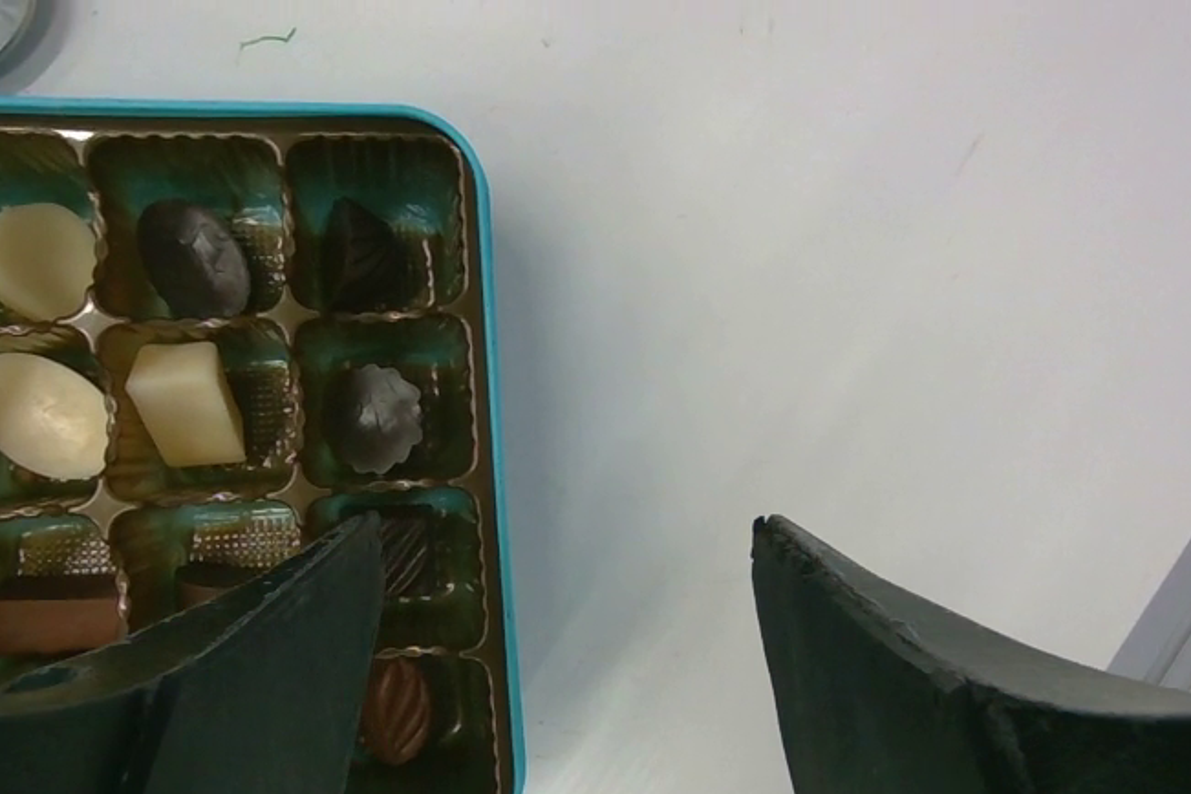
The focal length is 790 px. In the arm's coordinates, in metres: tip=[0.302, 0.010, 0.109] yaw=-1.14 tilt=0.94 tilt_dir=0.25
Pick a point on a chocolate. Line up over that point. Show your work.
Chocolate: pixel (193, 257)
Spot straight below the gripper: (490, 505)
Offset right in the image ≈ -0.080 m
Offset up in the image ≈ 0.063 m
Image right, in the arm's axes = (cos(yaw), sin(yaw)) = (cos(-1.14), sin(-1.14)) = (0.418, -0.909)
Image up, in the arm's axes = (-sin(yaw), cos(yaw)) = (0.909, 0.418)
Move = offset right × image right + offset up × image up = -0.080 × (0.418, -0.909) + 0.063 × (0.909, 0.418) = (0.024, 0.099) m
New position = tip + move = (0.302, 0.010) + (0.024, 0.099) = (0.326, 0.109) m
Length of the move = √(0.024² + 0.099²) = 0.102 m
Lined up before the move (within 0.02 m)? 0.102 ≥ 0.02, so no
